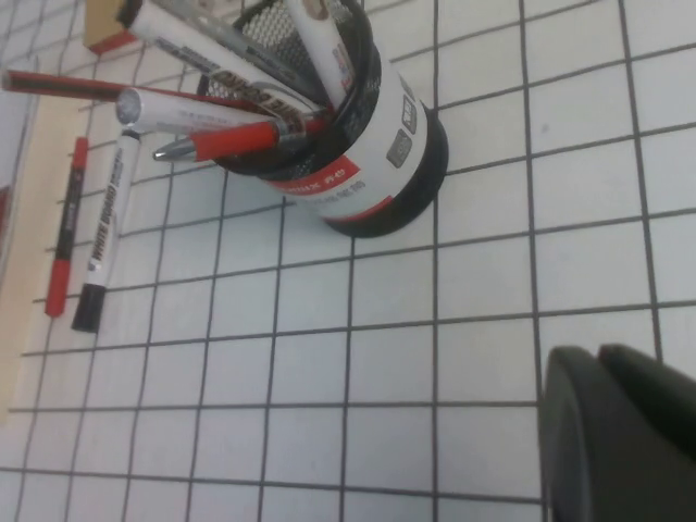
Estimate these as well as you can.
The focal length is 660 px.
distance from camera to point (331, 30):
264mm.
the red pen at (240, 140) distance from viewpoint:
275mm.
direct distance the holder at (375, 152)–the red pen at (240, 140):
59mm.
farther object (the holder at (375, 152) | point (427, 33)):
Point (427, 33).
